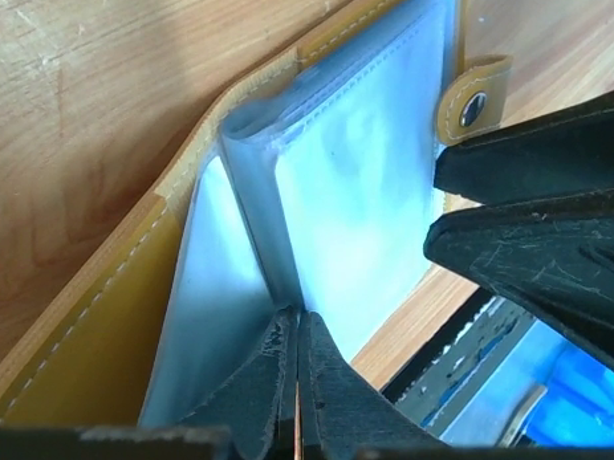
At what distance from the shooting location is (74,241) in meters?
0.099

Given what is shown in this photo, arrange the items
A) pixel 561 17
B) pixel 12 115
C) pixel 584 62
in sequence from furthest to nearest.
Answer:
pixel 584 62 → pixel 561 17 → pixel 12 115

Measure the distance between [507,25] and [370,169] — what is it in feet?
0.279

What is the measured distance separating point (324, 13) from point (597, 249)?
7.8cm

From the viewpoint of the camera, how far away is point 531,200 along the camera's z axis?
0.441ft

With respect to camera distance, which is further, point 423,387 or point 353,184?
point 423,387

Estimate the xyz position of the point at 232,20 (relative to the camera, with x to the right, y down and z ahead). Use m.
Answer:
(-0.013, -0.037, 0.102)

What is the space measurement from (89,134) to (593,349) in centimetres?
12.7

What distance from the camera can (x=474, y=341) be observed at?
0.355m

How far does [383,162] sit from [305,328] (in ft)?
0.143

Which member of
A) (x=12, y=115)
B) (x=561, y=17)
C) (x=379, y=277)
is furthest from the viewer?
(x=561, y=17)

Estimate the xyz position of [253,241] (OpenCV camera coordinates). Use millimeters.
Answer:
(-11, 3, 122)

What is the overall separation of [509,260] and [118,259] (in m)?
0.089

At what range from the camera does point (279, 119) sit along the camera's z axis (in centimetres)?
10.7

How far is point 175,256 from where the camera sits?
0.106 meters

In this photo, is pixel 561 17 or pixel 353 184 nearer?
pixel 353 184

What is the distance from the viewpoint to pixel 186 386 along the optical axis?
4.61 inches

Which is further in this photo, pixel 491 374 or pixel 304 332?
pixel 491 374

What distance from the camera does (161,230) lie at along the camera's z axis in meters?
0.102

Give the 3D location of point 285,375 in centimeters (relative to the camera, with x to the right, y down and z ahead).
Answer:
(-0.4, 2.5, 9.8)

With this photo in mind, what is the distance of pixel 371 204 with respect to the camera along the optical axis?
0.467 feet

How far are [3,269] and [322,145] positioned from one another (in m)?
0.062

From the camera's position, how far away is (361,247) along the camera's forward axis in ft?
0.483
